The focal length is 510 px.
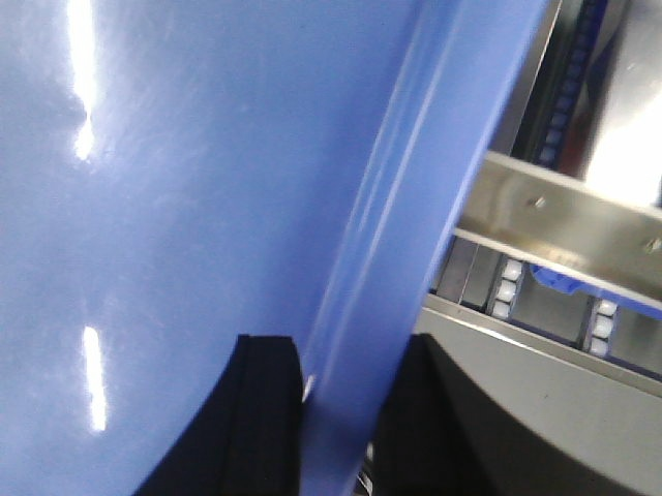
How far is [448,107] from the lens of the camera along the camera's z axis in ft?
0.360

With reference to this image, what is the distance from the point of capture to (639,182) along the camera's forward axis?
25.4cm

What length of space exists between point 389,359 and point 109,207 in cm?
10.8

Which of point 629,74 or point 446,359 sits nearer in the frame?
point 446,359

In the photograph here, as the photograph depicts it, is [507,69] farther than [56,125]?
No

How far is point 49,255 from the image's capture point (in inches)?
6.60

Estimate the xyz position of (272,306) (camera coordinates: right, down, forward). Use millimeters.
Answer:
(-19, 25, 165)

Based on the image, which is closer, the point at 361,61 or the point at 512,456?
the point at 512,456

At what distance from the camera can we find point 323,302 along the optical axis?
0.162m

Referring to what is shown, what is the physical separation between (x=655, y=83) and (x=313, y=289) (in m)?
0.215

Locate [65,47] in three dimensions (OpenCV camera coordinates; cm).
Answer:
(-8.1, -5.6, 15.7)

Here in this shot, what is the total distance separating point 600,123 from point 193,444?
25.4cm

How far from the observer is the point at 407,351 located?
0.338 feet

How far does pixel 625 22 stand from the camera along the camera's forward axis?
0.267 meters

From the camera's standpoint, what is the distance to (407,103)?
0.457 ft

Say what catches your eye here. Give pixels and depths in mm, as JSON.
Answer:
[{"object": "tray", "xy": [187, 207], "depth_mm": 162}]

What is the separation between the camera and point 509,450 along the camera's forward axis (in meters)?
0.070
